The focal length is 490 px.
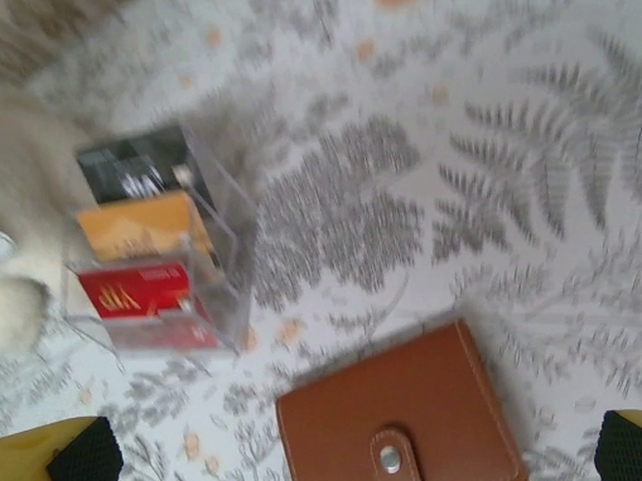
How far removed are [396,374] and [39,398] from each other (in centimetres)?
28.0

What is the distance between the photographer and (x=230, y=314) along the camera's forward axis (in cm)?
28.9

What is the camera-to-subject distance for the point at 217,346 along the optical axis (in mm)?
287

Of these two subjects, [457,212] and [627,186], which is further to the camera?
[457,212]

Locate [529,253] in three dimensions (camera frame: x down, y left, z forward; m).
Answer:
(0.006, -0.101, 0.231)

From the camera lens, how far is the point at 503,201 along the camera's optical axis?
245 millimetres

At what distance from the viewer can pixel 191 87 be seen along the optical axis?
15.24 inches

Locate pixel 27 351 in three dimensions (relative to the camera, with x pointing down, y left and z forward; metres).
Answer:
(0.083, 0.219, 0.379)

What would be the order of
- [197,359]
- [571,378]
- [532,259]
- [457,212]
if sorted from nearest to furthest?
[571,378] → [532,259] → [457,212] → [197,359]

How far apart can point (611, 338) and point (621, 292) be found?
2.1 cm

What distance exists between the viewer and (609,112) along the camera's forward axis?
0.763 feet

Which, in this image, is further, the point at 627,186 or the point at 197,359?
the point at 197,359

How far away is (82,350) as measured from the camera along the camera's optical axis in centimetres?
35.7

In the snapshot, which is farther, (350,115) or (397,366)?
(350,115)

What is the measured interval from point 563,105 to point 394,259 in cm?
11.8

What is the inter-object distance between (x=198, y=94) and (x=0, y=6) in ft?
0.826

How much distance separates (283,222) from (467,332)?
136 mm

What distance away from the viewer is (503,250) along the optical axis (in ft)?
0.779

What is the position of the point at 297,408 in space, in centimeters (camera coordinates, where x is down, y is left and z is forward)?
(8.3, 1.2, 24.3)

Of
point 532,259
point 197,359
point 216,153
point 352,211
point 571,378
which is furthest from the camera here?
point 216,153

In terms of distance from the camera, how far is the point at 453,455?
0.667 feet

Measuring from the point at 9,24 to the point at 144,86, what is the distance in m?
0.193

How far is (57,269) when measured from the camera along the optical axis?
0.326 m
